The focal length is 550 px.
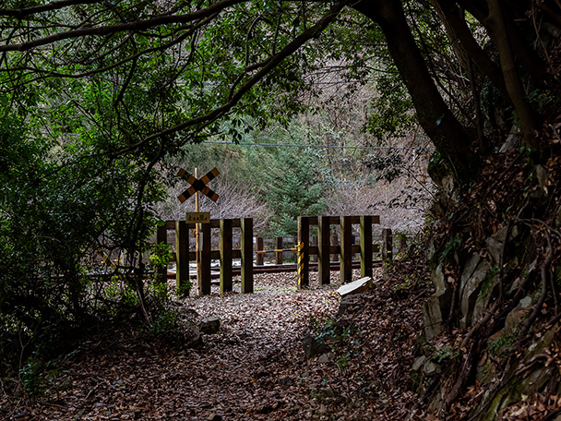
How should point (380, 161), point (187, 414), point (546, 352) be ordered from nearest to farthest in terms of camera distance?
point (546, 352), point (187, 414), point (380, 161)

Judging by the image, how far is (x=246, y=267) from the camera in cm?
1121

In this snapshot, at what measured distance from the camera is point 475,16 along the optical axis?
450cm

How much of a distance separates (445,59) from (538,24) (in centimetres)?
327

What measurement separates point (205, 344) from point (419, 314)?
3.11 m

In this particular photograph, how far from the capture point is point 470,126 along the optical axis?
222 inches

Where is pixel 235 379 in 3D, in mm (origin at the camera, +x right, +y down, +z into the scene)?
(-493, 1865, 6017)

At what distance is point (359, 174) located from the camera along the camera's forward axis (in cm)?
2544

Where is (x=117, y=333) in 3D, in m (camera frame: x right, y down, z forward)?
(-2.05, 1.55, 6.88)

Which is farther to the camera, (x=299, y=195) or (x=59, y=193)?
(x=299, y=195)

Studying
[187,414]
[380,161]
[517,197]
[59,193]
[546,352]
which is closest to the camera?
[546,352]

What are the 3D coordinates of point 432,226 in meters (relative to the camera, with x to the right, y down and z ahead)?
(1.53, 0.16, 5.51)

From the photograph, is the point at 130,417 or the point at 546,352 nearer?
the point at 546,352

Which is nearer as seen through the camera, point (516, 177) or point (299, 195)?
point (516, 177)

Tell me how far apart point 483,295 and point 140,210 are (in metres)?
4.37

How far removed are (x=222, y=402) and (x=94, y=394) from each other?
127 cm

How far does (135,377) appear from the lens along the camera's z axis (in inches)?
231

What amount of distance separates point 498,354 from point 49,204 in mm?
4952

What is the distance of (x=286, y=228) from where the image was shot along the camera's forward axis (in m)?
25.5

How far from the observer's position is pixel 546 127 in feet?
13.3

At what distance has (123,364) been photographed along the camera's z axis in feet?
20.3

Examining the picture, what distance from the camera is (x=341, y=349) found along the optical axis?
19.3 ft

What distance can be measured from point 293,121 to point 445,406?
952 inches
